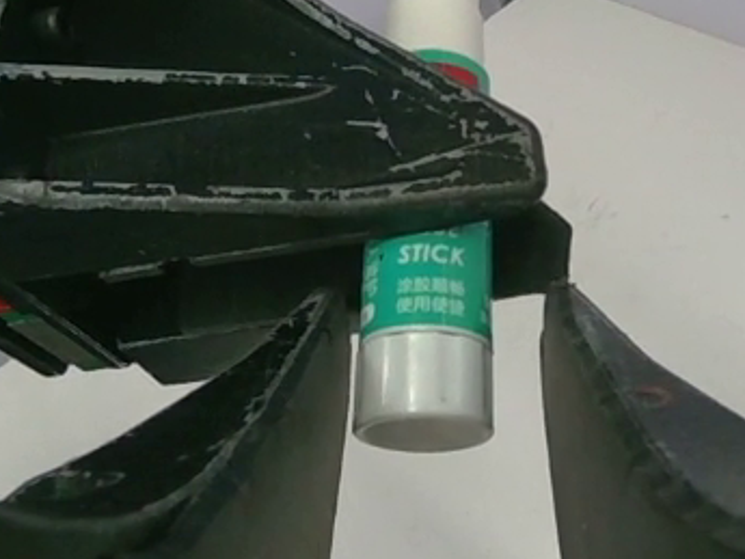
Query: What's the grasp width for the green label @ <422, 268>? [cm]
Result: Approx. 1.8 cm
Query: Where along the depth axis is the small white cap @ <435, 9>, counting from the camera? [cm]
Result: Approx. 15.7 cm
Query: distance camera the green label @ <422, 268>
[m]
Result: Approx. 0.133 m
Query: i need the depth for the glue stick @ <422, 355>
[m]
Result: Approx. 0.128 m
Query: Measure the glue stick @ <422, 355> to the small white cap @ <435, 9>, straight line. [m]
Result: Approx. 0.060 m
